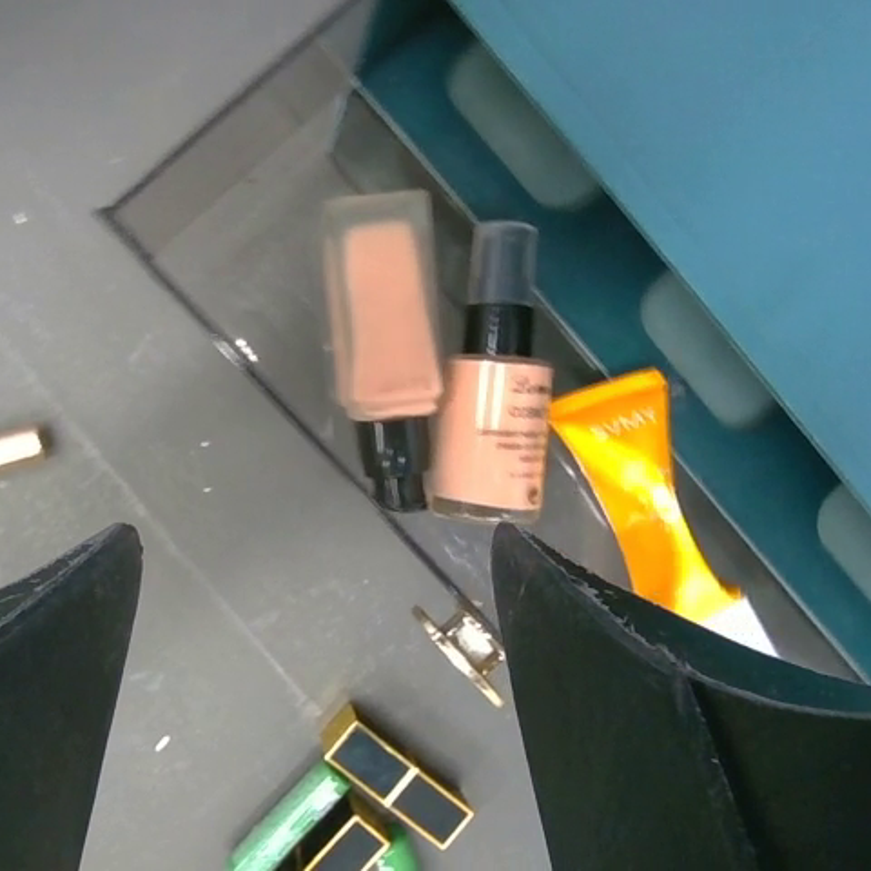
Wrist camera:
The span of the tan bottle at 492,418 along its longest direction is 4 inches.
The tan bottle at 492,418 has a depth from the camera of 9 inches.
